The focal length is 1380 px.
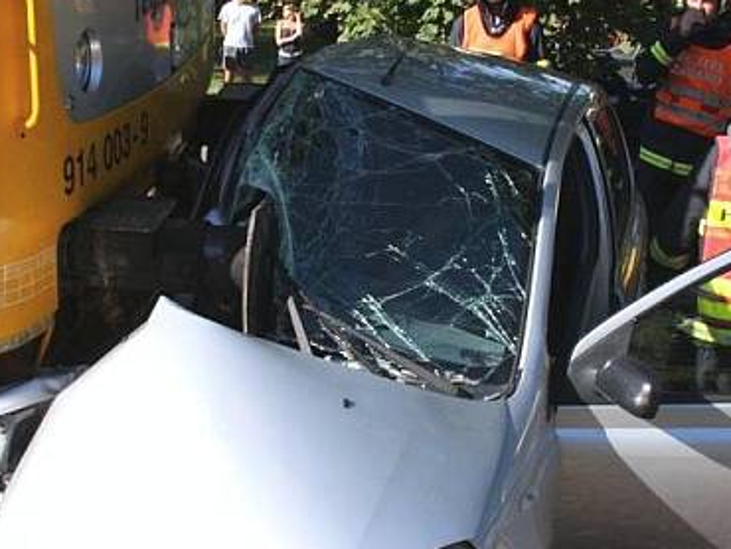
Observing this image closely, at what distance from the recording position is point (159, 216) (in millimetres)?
4324

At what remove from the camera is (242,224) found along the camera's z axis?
445 centimetres

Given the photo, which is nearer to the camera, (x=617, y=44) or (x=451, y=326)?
(x=451, y=326)

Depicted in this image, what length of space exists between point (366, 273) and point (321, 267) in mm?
143

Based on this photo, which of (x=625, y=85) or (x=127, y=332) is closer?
(x=127, y=332)

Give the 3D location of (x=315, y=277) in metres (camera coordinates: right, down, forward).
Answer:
(-0.15, 0.01, 4.21)

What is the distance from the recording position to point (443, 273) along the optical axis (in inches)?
165

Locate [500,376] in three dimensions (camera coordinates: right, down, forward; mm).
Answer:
(384, 290, 3927)

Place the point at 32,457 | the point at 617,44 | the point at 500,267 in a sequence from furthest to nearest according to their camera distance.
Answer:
1. the point at 617,44
2. the point at 500,267
3. the point at 32,457

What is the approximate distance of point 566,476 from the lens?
4073mm

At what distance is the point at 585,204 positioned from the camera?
4.74m

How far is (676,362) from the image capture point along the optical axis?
418 cm

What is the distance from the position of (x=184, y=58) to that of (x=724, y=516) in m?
2.79

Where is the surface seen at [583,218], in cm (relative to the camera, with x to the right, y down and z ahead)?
(74, -19, 469)

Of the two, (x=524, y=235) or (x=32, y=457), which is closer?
(x=32, y=457)

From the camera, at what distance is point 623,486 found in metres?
4.10

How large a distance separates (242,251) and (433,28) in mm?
4360

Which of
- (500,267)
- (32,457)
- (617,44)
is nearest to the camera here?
(32,457)

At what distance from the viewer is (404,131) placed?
4636mm

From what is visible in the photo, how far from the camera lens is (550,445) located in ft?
12.9

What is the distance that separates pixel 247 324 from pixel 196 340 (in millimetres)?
279

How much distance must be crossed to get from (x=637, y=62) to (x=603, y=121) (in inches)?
109

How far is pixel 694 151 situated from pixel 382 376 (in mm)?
4133
